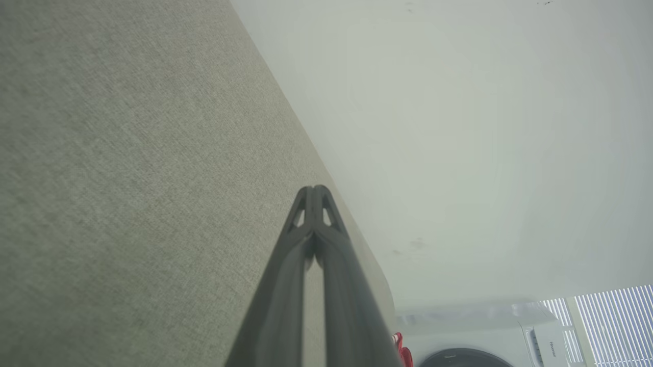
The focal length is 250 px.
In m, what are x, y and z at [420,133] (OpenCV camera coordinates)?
(0.247, -0.105, 0.654)

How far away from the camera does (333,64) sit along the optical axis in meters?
0.569

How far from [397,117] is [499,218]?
51.6 centimetres

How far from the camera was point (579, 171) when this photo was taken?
67.4 cm

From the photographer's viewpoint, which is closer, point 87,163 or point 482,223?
point 87,163

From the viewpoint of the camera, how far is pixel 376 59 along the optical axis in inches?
21.95

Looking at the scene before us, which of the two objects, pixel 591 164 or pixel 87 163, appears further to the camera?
pixel 591 164

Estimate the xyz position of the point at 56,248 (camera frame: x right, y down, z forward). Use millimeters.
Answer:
(-127, 36, 111)

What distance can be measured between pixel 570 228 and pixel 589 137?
1.101 feet

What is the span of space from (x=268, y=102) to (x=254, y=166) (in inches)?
4.89

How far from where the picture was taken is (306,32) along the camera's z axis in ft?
1.760

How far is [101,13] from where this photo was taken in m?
0.160

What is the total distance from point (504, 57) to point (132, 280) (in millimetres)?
708

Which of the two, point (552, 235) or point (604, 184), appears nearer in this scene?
point (604, 184)

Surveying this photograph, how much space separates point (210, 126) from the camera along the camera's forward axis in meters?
0.224

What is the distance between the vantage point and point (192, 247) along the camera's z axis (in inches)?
6.82

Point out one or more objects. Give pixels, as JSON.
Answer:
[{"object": "white washing machine", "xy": [490, 337]}]

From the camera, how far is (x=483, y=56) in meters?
0.535
